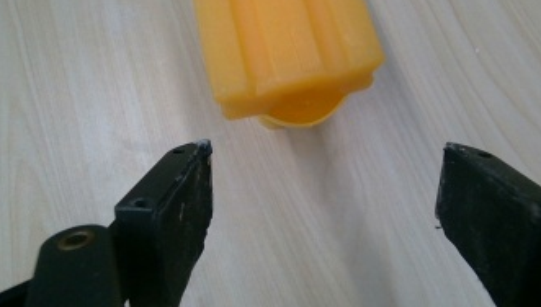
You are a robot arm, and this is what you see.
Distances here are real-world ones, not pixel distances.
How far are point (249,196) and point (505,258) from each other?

15.6 centimeters.

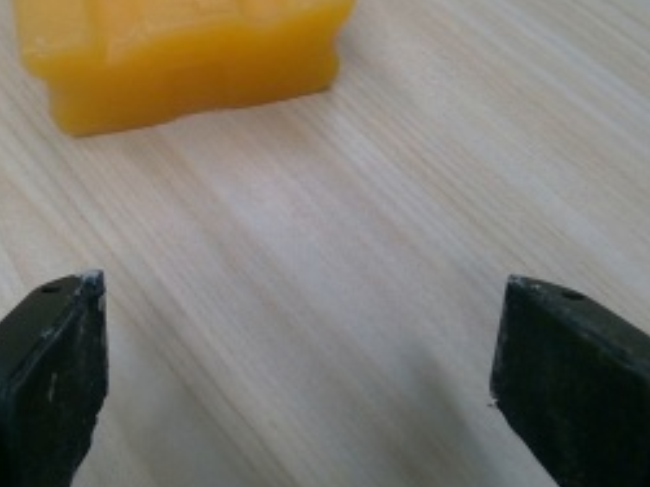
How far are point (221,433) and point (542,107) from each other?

11.2 centimeters.

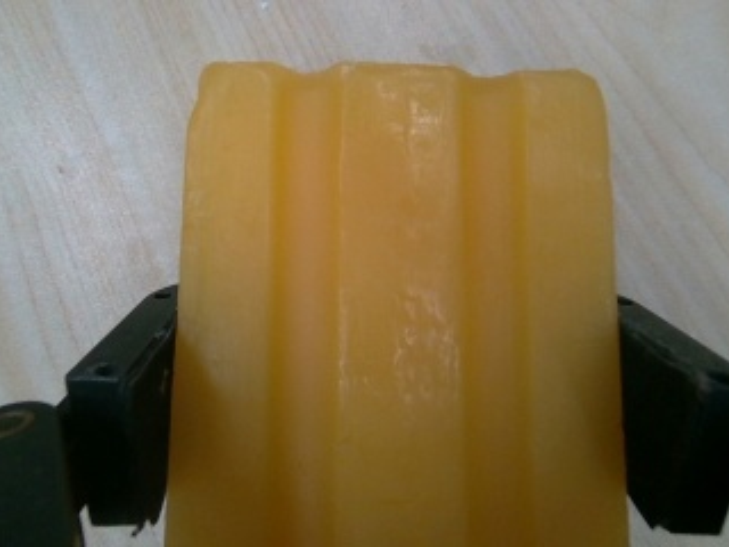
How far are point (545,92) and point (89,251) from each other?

9.6 centimeters.

